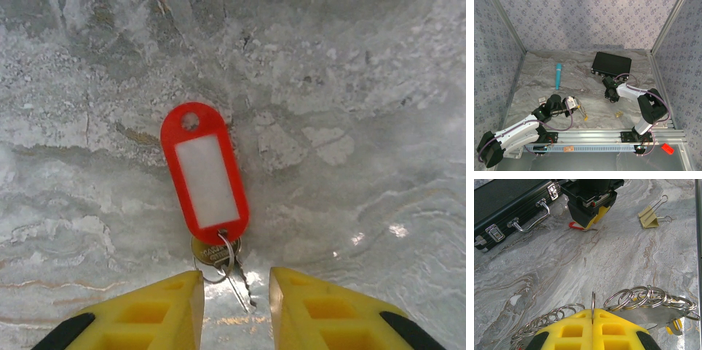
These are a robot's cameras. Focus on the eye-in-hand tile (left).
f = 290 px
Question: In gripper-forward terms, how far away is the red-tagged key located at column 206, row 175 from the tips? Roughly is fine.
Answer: 2 centimetres

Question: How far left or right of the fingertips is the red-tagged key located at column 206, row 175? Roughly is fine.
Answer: 1 centimetre to the left

